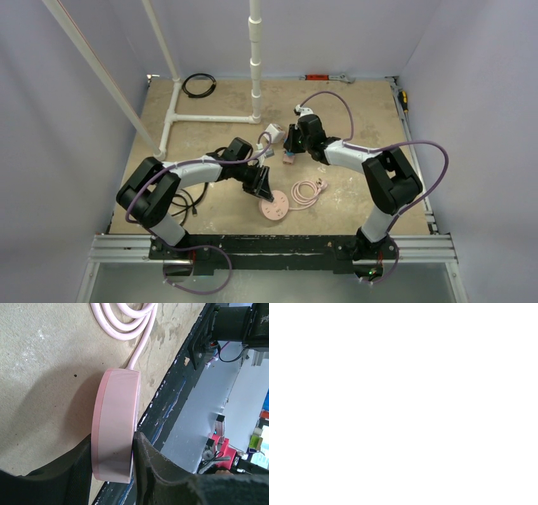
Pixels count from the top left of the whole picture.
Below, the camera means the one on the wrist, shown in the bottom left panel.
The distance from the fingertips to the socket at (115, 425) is 3.2 cm.
